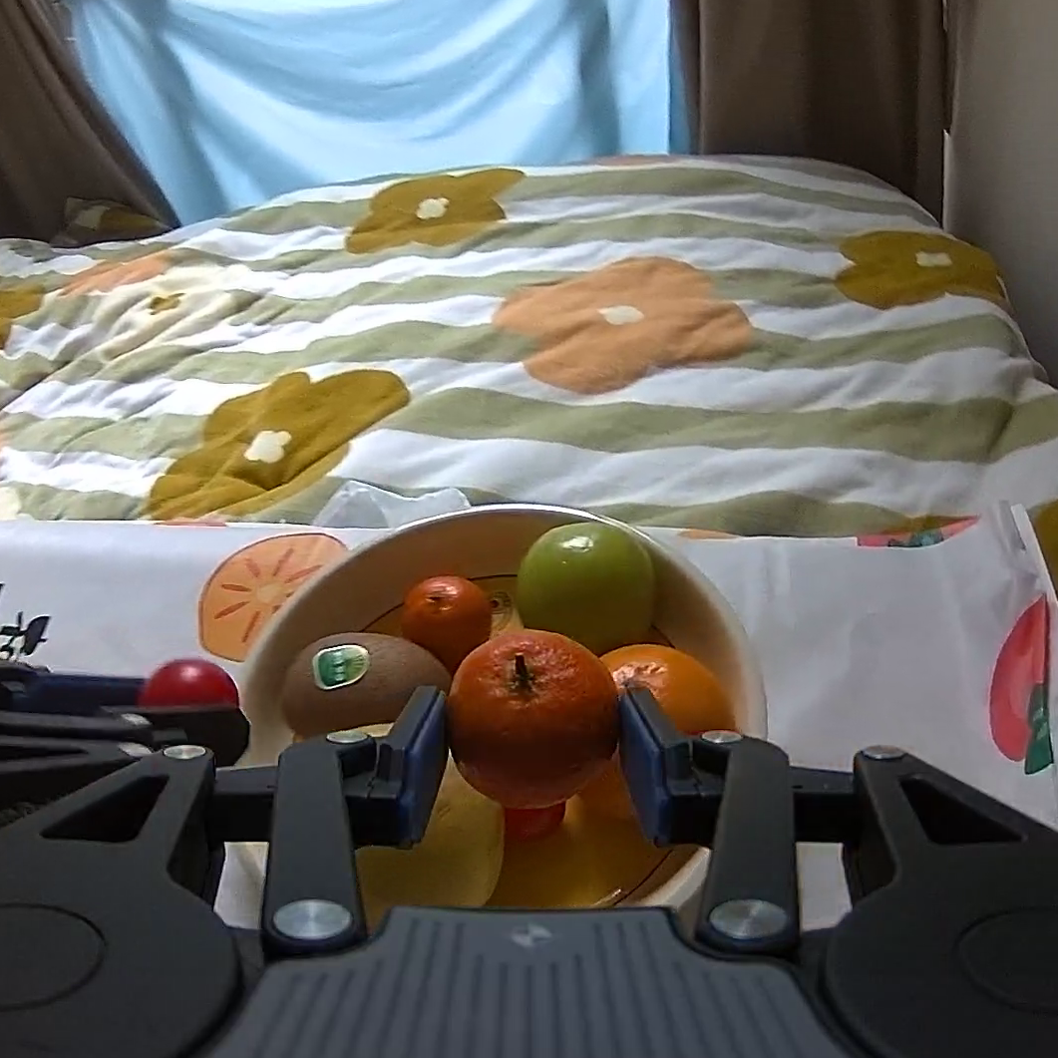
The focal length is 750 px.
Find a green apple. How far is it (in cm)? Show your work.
Location: (586, 583)
Opposite edges: (516, 583), (655, 593)
Apparent size = √((655 − 516)² + (593 − 583)²) = 139 px
Real size ≈ 5.2 cm
Depth = focal length × real size ÷ apparent size = 750 × 5.2 ÷ 139 = 28.1 cm
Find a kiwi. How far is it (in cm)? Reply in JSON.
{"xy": [354, 678], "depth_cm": 25.5}
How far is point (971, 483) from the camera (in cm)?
55.1
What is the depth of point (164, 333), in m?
0.958
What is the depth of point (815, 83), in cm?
107.8
